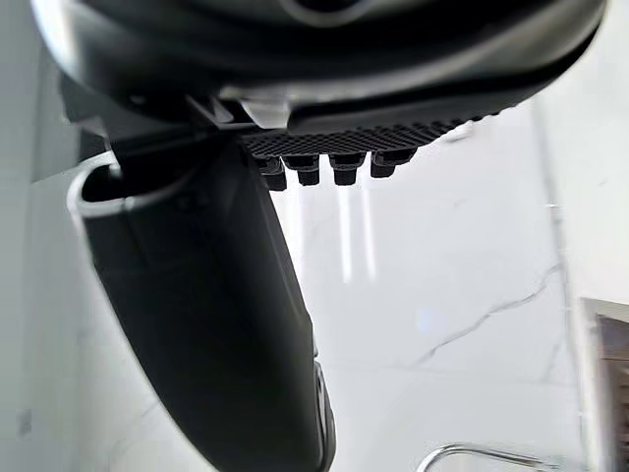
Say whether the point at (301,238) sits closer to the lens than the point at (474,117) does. No.
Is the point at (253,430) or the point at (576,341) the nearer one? The point at (253,430).
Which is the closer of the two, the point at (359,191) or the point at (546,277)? The point at (546,277).
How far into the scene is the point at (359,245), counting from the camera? 82.3 centimetres.
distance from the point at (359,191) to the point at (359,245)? 15.4 centimetres.
